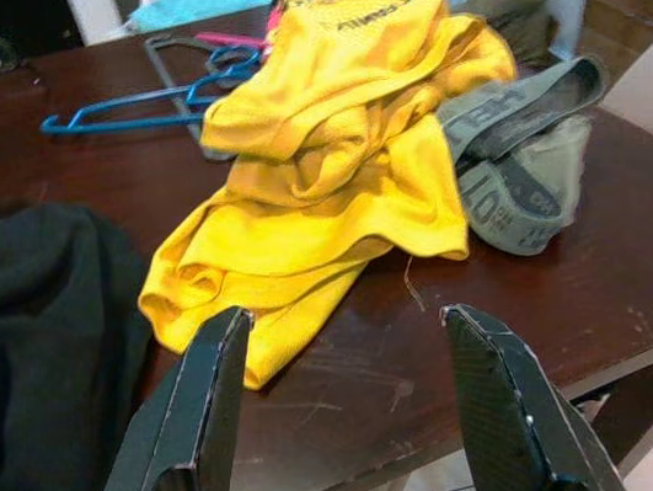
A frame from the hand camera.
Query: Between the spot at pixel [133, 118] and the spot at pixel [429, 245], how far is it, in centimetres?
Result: 37.6 centimetres
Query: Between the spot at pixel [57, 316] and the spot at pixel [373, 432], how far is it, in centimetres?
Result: 17.4 centimetres
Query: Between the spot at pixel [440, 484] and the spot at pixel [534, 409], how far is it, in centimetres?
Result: 100.3 centimetres
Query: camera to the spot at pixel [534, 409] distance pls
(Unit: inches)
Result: 2.8 inches
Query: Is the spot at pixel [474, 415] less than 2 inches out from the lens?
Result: No
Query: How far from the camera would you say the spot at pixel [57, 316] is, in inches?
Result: 10.2 inches
